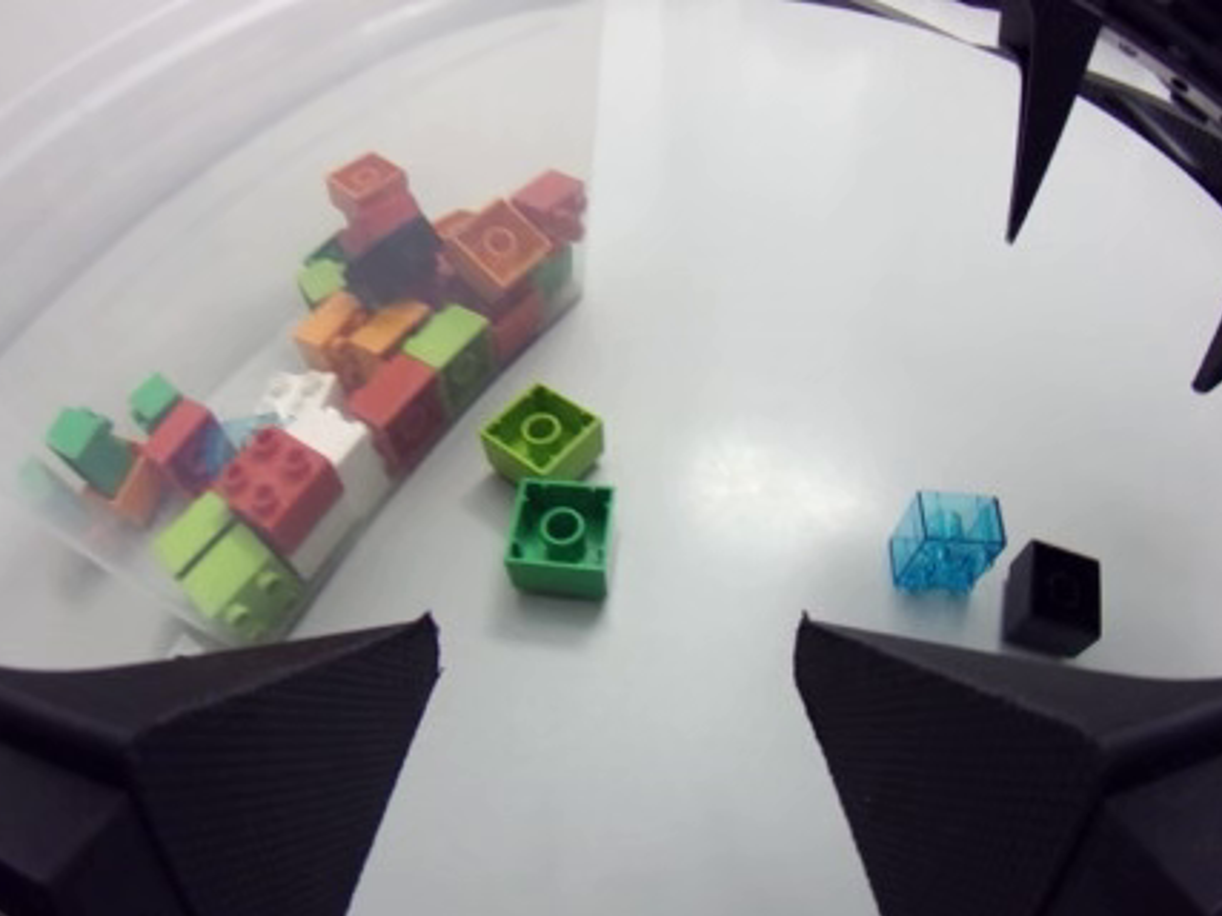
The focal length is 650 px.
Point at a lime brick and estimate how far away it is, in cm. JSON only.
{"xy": [542, 433], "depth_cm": 23.8}
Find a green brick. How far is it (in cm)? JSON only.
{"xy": [559, 536], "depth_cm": 21.6}
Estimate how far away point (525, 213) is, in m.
0.232
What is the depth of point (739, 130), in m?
0.426
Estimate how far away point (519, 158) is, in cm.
21.1
